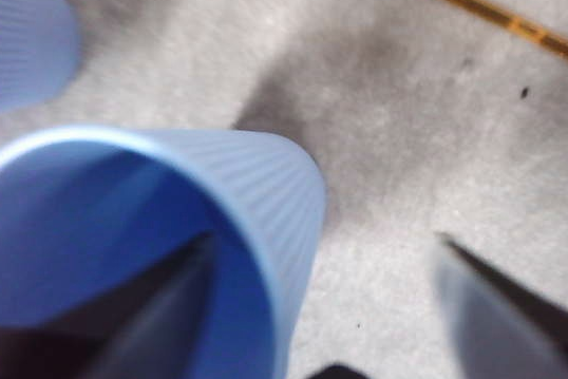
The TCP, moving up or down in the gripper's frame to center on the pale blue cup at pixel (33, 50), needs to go 43 millimetres up.
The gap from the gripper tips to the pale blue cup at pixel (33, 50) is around 137 millimetres.
